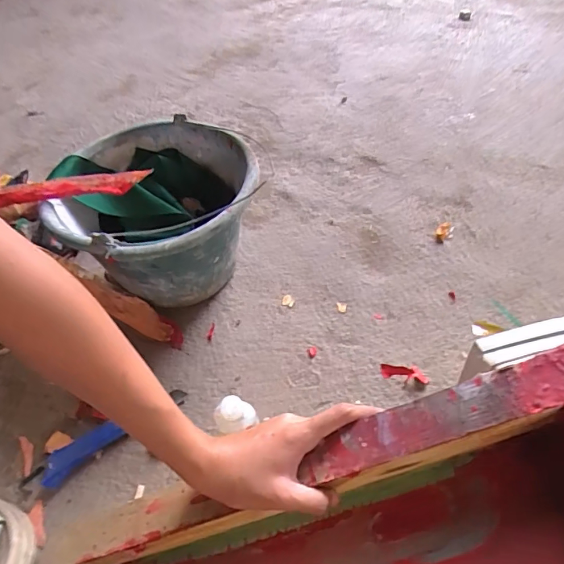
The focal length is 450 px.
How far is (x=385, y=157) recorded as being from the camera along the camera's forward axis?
2.528 feet

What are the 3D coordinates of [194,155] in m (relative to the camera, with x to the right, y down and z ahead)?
(-0.120, -0.174, 0.617)

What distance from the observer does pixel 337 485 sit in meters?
0.333

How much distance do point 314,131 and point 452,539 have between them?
701mm

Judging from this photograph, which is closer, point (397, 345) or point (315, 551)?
point (315, 551)

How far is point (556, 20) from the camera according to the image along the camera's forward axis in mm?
1128

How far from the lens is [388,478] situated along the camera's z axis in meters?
0.338

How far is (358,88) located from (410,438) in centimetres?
80.4

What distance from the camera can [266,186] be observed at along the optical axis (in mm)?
736

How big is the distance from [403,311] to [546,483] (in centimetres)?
28.0

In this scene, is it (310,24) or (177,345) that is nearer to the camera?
(177,345)

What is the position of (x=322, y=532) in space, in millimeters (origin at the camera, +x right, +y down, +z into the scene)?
(31, 188, 337)

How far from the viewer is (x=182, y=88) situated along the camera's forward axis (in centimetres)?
99.9

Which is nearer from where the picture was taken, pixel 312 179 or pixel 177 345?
pixel 177 345

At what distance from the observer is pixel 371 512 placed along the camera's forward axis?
333mm

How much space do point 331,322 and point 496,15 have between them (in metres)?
1.084

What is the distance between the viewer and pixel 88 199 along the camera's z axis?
56.9cm

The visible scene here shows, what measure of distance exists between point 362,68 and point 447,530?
96.1cm

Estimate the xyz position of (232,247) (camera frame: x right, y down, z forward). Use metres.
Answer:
(-0.062, -0.044, 0.565)

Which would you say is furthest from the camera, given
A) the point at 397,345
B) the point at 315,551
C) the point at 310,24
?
the point at 310,24

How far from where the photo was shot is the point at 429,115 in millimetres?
853

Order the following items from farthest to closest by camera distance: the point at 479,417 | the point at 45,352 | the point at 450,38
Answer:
the point at 450,38
the point at 479,417
the point at 45,352

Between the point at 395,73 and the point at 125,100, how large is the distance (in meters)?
0.590
